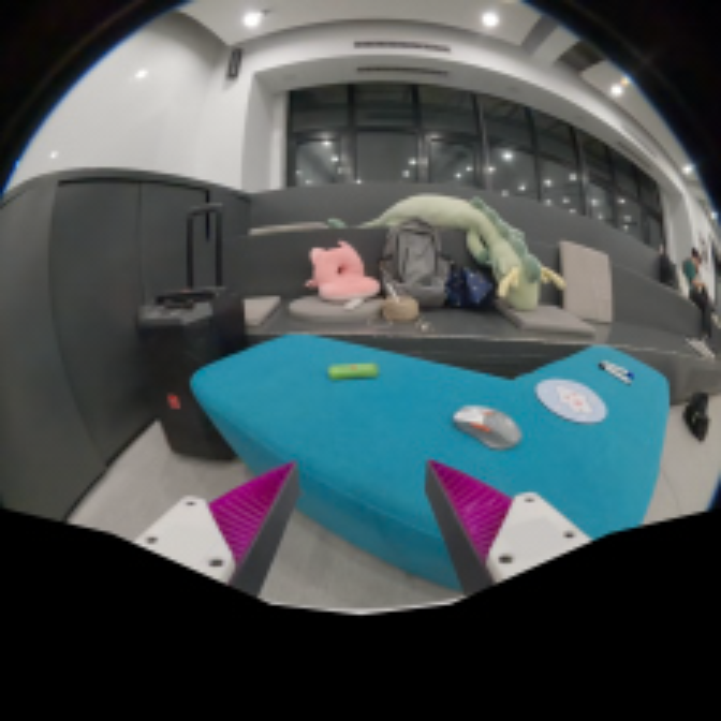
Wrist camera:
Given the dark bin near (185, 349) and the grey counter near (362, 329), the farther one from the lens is the grey counter.
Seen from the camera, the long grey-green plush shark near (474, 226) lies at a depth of 1.25 meters.
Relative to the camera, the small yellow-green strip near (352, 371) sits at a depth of 0.64 meters.
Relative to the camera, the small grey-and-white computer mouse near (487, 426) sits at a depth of 0.41 meters.
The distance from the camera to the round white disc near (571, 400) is 0.50 meters.
